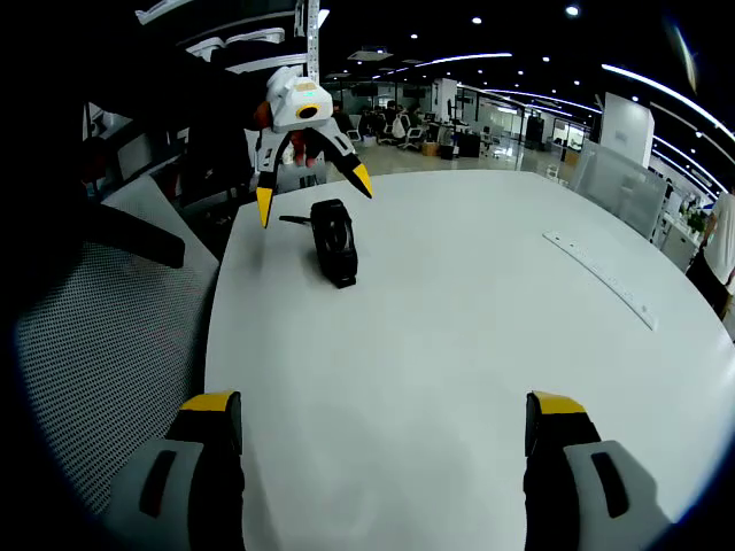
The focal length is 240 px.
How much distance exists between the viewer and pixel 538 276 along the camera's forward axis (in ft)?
1.000

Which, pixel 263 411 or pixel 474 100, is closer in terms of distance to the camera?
pixel 263 411

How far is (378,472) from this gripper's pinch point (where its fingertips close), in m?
0.078

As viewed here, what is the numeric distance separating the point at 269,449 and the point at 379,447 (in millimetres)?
88

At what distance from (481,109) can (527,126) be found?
1316 mm

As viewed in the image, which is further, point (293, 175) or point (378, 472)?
point (293, 175)

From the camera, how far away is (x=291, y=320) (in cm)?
25.5

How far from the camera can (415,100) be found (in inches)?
203.44

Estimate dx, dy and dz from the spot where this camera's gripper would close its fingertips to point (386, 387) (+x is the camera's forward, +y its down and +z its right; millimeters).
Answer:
(69, 28, 4)

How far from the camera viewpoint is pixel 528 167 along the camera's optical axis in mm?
3638

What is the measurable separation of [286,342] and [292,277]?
4.27 inches

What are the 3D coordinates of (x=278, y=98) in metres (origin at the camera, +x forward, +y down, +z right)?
(0.216, -0.224, -0.119)

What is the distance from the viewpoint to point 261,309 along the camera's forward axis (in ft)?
0.881

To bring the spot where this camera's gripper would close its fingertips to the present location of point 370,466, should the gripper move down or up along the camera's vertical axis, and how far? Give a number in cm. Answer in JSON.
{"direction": "down", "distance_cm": 7.4}

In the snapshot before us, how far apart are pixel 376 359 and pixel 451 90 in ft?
22.683

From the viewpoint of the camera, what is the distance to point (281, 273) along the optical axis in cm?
32.1

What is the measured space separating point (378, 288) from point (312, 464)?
0.205m

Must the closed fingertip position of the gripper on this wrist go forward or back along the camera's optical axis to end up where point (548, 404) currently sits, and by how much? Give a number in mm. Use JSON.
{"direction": "back", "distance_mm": 48}

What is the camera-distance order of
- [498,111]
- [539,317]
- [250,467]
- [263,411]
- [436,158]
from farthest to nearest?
[498,111], [436,158], [539,317], [263,411], [250,467]

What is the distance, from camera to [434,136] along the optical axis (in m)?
4.337

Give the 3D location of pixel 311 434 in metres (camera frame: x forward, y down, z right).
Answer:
(0.161, 0.120, -0.051)

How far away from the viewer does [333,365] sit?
0.698ft

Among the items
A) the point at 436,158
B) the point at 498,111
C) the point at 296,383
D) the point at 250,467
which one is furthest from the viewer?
the point at 498,111

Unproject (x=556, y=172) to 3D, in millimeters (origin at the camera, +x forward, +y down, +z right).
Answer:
(3586, -2225, 3659)

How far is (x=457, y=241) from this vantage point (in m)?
0.375

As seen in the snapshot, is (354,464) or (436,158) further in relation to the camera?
(436,158)

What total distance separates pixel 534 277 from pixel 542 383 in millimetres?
177
